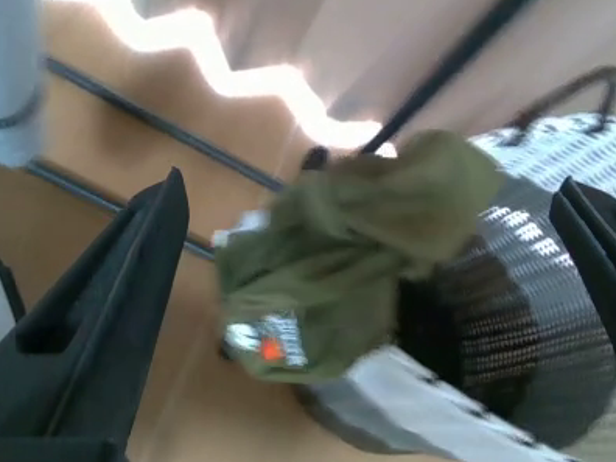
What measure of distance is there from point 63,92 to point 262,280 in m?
0.55

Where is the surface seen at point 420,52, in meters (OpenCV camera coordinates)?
(0.163, -0.255, 0.709)

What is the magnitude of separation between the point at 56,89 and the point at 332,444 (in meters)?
0.67

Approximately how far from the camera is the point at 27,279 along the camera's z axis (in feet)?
2.31

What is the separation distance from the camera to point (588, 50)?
2.101 ft

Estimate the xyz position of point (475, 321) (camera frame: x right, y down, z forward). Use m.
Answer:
(0.272, 0.146, 0.808)

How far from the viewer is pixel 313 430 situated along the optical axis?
78.9cm

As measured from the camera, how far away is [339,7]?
679mm

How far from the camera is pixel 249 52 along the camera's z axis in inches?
31.49

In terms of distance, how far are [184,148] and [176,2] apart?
8.65 inches

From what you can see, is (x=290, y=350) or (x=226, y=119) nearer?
(x=290, y=350)

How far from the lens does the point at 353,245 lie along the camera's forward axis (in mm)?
337

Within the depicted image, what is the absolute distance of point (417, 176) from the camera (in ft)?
1.08

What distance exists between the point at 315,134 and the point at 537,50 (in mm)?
377

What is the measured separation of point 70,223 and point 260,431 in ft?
1.31

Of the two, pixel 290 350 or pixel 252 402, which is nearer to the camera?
pixel 290 350

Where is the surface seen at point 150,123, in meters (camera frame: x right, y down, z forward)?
(-0.232, -0.160, 0.769)

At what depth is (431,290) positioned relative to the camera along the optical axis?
861 mm

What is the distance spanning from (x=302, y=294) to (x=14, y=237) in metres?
0.53

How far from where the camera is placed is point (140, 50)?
2.638 feet

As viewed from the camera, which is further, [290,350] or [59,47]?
[59,47]
